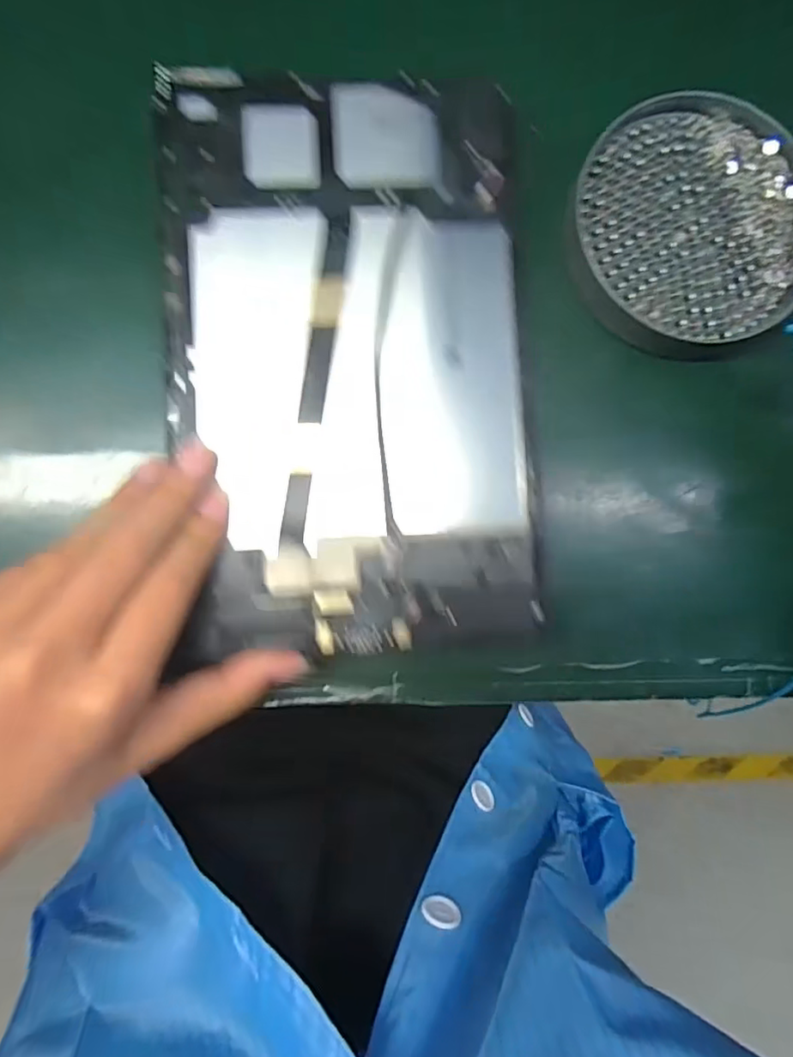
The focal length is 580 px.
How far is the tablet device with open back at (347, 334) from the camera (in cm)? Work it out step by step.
Endpoints: (343, 80), (354, 653)
Real size ~ 23.7 cm
Size in the image = sqrt((354 - 343)**2 + (653 - 80)**2) = 573 px
Distance = focal length * real size / size in the image = 580 * 23.7 / 573 = 24.0 cm
